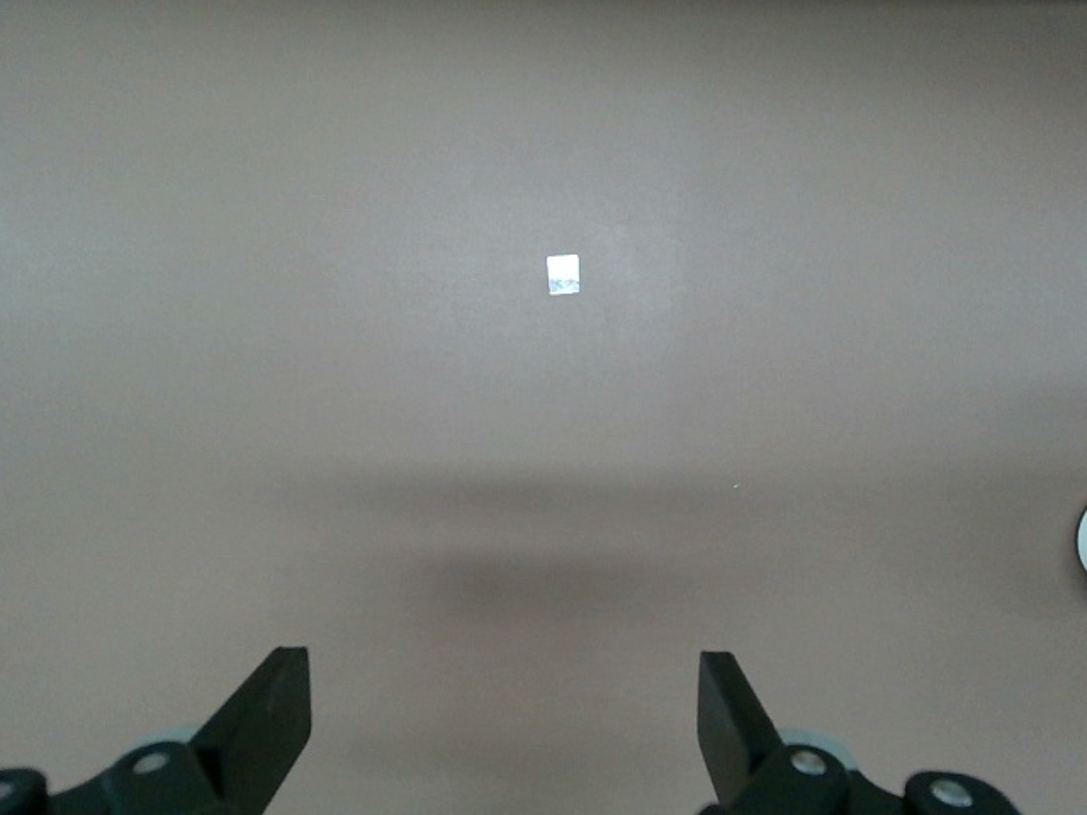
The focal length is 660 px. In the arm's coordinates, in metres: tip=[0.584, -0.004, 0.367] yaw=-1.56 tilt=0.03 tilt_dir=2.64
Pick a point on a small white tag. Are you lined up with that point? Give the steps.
Small white tag: at (564, 267)
Going straight down, the gripper lands at: (544, 436)
Gap right in the image ≈ 0.018 m
Gap up in the image ≈ 0.136 m
Image right, in the arm's axes = (cos(yaw), sin(yaw)) = (cos(-1.56), sin(-1.56)) = (0.011, -1.000)
Image up, in the arm's axes = (-sin(yaw), cos(yaw)) = (1.000, 0.011)
Move = gap right × image right + gap up × image up = 0.018 × (0.011, -1.000) + 0.136 × (1.000, 0.011) = (0.136, -0.017) m
Goal = tip + move = (0.584, -0.004) + (0.136, -0.017) = (0.720, -0.021) m
Length of the move = √(0.136² + (-0.017)²) = 0.137 m
Lined up (within 0.02 m)? 0.137 ≥ 0.02, so no
